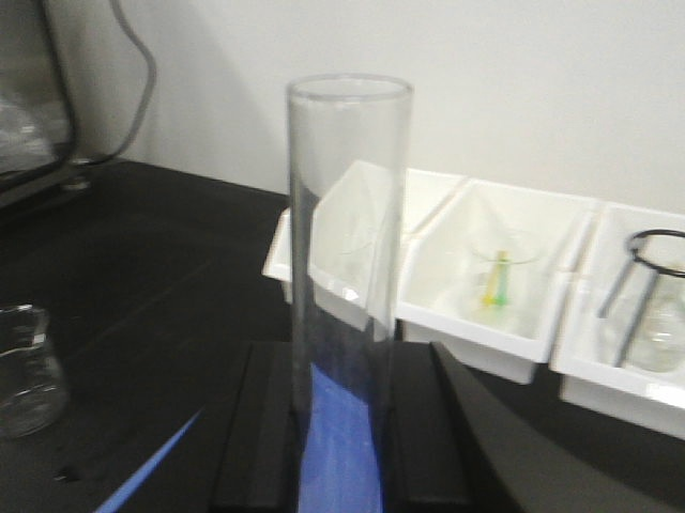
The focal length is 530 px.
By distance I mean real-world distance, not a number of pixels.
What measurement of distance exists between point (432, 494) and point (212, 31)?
89.0 cm

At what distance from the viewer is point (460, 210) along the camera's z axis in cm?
64.8

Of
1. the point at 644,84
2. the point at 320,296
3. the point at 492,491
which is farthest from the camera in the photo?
the point at 644,84

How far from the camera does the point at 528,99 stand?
0.655 m

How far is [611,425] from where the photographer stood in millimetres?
473

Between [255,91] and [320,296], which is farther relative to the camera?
[255,91]

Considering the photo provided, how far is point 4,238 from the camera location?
0.830m

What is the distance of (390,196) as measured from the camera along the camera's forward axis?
94 millimetres

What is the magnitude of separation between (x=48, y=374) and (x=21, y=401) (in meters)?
0.030

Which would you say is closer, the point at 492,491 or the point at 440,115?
the point at 492,491

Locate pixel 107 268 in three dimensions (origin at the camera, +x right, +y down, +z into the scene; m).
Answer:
(-0.329, 0.039, 0.743)

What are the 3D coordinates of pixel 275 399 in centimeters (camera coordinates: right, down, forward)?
(-1.2, 2.8, 9.2)

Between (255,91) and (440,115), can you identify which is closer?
(440,115)

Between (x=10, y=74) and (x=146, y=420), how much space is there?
2.126ft

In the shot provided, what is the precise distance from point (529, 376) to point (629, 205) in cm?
26.9

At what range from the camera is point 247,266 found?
0.733 metres

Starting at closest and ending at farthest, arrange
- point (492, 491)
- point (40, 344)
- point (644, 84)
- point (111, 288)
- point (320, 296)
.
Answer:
point (492, 491) < point (320, 296) < point (40, 344) < point (644, 84) < point (111, 288)

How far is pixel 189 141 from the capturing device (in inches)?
38.88

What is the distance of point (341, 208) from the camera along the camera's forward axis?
0.094 meters

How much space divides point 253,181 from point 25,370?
54.4 cm

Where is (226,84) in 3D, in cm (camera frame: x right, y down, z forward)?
(-19.5, -26.0, 88.5)

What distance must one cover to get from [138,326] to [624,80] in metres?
0.620

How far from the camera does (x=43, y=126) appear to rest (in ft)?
2.972
